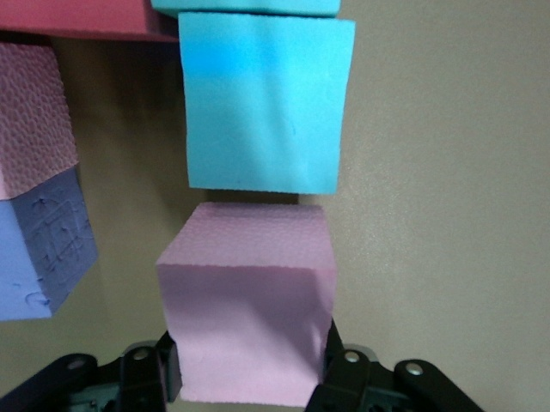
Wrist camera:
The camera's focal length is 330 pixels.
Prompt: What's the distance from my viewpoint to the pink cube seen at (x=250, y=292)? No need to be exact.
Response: 11 cm.

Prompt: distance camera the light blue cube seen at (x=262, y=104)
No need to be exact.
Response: Depth: 12 cm.

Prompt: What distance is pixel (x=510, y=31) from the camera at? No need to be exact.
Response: 16 cm, roughly.

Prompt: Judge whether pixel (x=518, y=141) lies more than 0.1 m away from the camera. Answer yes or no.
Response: yes

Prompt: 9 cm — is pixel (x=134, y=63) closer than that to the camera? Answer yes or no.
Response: no

